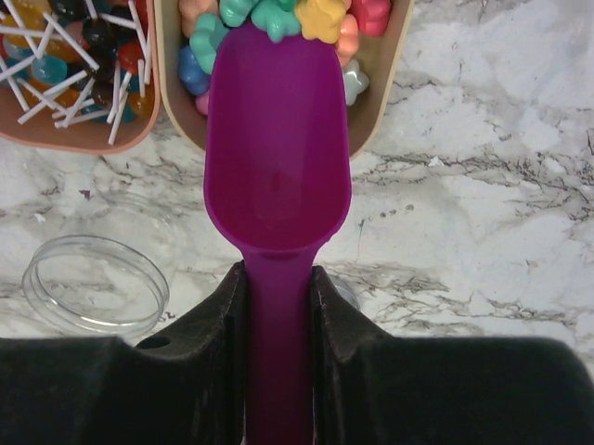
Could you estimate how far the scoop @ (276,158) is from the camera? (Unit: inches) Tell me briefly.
The range from the camera to the scoop @ (276,158) is 6.1 inches.

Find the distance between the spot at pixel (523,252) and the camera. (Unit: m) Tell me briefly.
From the viewpoint of this photo, the spot at pixel (523,252) is 0.285 meters away.

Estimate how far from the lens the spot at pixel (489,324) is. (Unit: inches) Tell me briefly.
The distance from the camera to the spot at pixel (489,324) is 13.5 inches.

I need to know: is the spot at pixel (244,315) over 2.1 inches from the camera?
yes

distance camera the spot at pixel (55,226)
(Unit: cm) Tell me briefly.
The range from the camera to the spot at pixel (55,226) is 26.7 centimeters.

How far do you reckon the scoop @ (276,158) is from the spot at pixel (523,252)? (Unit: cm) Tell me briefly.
The Euclidean distance from the scoop @ (276,158) to the spot at pixel (523,252) measures 23.3 centimeters.

